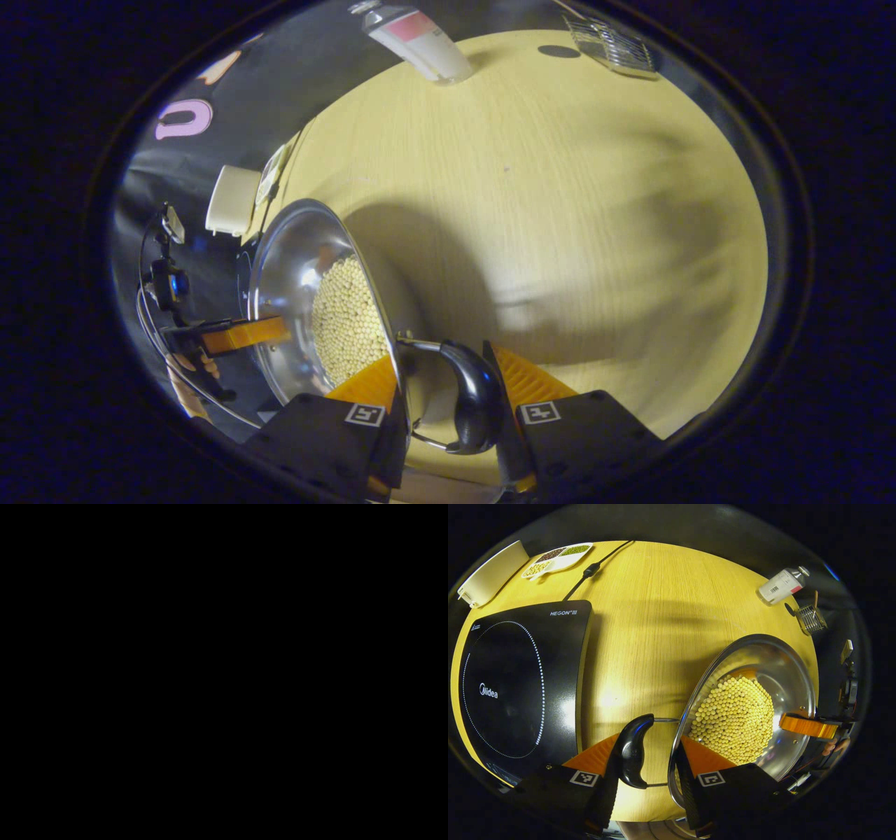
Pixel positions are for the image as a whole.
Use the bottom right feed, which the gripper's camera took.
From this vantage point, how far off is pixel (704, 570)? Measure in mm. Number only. 254
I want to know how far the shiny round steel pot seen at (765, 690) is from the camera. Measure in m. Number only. 0.218
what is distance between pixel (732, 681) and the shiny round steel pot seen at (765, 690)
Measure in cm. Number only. 8.2
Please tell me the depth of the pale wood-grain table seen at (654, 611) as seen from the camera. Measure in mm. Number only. 204
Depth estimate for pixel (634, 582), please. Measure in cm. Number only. 20.6
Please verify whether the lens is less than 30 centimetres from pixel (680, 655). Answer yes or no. yes
